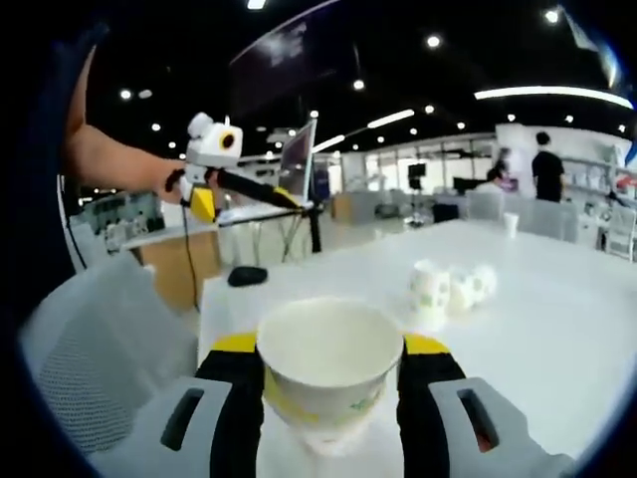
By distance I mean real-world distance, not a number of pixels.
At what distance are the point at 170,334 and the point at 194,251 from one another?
1674 mm

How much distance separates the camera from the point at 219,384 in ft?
0.19

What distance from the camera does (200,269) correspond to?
1.63 meters

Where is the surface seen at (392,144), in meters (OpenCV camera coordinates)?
(1.839, -2.830, 5.477)

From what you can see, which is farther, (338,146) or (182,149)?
(338,146)

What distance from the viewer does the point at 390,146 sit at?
5512 millimetres

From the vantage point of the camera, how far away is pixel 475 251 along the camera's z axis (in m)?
0.52

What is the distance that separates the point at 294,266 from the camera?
543 mm

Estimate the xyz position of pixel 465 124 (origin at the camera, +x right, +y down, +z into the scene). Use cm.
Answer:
(334.4, -288.9, 379.6)

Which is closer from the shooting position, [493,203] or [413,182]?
[493,203]

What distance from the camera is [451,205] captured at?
390.6 centimetres

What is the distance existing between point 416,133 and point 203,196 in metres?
6.38

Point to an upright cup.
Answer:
(330, 371)

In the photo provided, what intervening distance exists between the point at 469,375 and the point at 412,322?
0.13 m

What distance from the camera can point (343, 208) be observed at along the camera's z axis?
18.345 feet

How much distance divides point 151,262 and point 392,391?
81.35 inches

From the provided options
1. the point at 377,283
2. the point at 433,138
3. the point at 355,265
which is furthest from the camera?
the point at 433,138

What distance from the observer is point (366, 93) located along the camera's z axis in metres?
3.23
